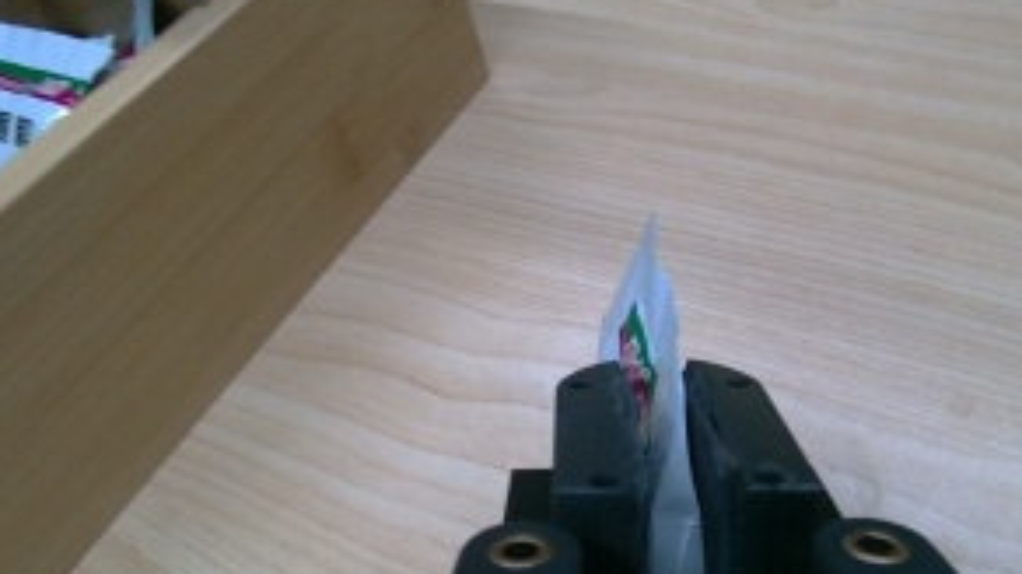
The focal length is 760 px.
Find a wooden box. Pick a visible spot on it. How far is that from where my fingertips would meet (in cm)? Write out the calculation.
Where the fingertips would meet: at (650, 414), depth ≈ 11.2 cm
Wooden box: at (64, 320), depth ≈ 16.5 cm
Forward = object depth − fingertip depth = 16.5 − 11.2 = 5.3 cm
Right of the fingertips ≈ -12.4 cm
Down from the fingertips ≈ -1.7 cm
Straight-line distance = √(forward² + right² + down²) = √(5.3² + (-12.4)² + (-1.7)²) = 13.6 cm
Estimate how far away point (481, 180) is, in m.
0.242
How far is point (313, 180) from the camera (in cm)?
21.5
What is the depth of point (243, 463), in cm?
19.6
